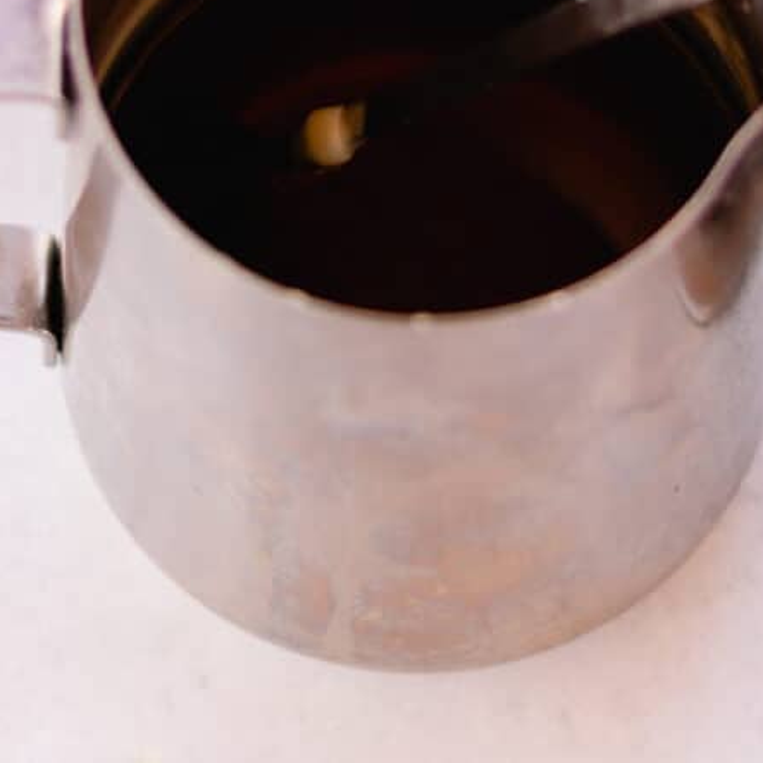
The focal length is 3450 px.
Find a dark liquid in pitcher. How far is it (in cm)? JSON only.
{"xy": [443, 166], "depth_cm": 45.0}
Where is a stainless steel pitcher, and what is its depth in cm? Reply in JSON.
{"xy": [293, 381], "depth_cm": 37.8}
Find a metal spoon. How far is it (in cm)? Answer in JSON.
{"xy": [552, 37], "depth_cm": 40.6}
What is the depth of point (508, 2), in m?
0.462
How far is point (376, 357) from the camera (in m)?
0.368
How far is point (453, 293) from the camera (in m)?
0.443
